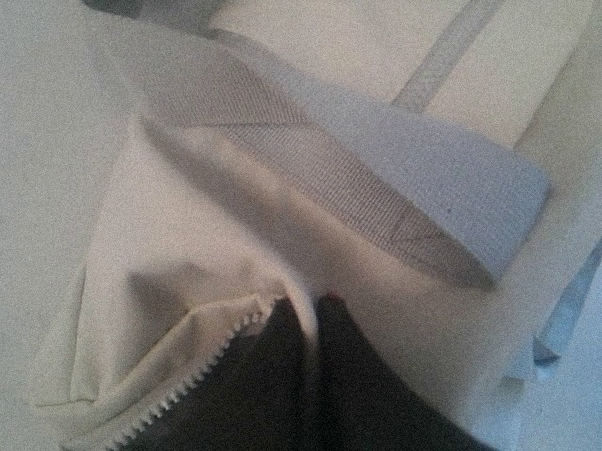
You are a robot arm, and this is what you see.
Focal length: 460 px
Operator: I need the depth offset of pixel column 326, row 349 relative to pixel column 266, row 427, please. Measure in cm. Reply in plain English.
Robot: Along the depth axis, pixel column 326, row 349 lies beyond pixel column 266, row 427 by 2.7cm.
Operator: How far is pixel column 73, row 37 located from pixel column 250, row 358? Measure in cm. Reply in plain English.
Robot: The segment joining pixel column 73, row 37 and pixel column 250, row 358 has a length of 16.4cm.
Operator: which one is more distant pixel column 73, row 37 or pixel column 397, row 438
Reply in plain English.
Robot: Looking at pixel column 73, row 37 and pixel column 397, row 438, the one further back is pixel column 73, row 37.
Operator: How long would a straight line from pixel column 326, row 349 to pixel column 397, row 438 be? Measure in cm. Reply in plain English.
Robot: The straight-line distance between pixel column 326, row 349 and pixel column 397, row 438 is 3.1cm.
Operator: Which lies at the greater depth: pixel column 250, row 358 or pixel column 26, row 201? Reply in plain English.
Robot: Ranking pixel column 250, row 358 and pixel column 26, row 201 by depth, the farther comes out as pixel column 26, row 201.
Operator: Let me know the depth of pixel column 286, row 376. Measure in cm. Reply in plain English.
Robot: The distance from the camera to pixel column 286, row 376 comes out to 8.1cm.
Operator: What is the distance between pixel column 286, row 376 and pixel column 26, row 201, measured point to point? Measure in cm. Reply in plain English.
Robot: A straight line from pixel column 286, row 376 to pixel column 26, row 201 would be 14.8cm long.
